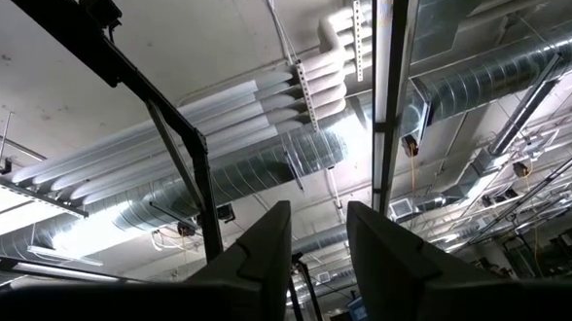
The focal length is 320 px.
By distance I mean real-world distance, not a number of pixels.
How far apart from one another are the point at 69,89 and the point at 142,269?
3432 mm

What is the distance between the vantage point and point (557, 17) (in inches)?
101.34

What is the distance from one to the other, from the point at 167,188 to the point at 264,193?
4.497 ft

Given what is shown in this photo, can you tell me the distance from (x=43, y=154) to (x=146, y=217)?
96.2cm

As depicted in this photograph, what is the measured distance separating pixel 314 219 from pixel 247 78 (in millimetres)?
3177

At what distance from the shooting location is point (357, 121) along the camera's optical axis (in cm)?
269.4

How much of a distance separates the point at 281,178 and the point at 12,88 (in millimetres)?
2030

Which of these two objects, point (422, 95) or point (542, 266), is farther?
point (542, 266)

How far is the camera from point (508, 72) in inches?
103.63

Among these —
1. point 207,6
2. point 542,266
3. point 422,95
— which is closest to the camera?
point 207,6

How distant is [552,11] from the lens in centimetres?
251.7

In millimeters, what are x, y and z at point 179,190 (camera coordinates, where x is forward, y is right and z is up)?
(2847, -950, -264)

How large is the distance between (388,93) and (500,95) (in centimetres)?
166.4

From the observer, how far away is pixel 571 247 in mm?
5252

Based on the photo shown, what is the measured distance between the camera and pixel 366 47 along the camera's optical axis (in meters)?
2.269

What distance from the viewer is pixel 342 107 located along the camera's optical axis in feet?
8.000

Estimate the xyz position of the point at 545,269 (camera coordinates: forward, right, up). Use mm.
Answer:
(5323, 4485, -1893)

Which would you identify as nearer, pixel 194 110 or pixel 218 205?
pixel 194 110

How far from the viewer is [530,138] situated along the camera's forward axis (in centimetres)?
442.5

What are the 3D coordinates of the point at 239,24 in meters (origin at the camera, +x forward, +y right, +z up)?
(1.960, -0.285, 0.839)

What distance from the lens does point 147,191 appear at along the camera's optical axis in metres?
2.817

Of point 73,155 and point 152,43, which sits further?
point 73,155

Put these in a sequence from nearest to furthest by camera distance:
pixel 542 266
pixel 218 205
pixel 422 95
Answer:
pixel 422 95
pixel 218 205
pixel 542 266
